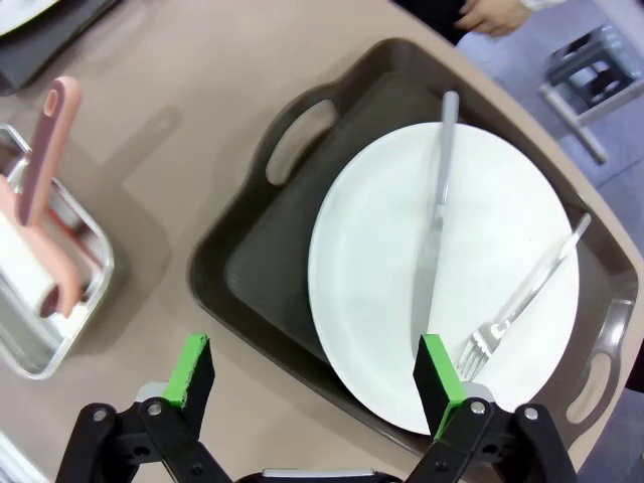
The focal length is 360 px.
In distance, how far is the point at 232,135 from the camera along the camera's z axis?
28.2 centimetres

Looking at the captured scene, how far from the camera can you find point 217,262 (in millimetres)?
262

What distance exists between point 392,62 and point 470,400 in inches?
11.77

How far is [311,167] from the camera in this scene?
0.945 ft

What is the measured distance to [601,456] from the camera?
122.5 cm

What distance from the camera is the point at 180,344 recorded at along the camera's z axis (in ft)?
0.843

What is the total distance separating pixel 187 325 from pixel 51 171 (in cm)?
14.9

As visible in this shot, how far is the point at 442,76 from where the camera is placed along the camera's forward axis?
30.0cm

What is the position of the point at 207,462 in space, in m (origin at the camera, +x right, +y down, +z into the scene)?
(-0.027, 0.050, 0.072)

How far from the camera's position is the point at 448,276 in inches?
11.14

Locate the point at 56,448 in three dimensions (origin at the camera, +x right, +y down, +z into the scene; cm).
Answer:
(-23.7, 17.9, 22.5)

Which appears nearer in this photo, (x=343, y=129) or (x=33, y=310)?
(x=33, y=310)

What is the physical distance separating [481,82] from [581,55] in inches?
57.21

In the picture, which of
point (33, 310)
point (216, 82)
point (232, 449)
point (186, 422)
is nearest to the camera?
point (186, 422)

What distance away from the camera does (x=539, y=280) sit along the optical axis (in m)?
0.289

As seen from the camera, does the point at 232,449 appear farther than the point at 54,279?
Yes

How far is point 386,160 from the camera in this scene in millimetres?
278

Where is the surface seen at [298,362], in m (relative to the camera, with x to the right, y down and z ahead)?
(-0.018, 0.083, 0.252)

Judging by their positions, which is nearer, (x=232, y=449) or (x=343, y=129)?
(x=232, y=449)

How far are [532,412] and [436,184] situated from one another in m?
0.228

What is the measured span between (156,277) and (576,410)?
1.417 feet

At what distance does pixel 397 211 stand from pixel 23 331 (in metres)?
0.325

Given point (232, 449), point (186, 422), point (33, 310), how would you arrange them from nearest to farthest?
point (186, 422), point (33, 310), point (232, 449)
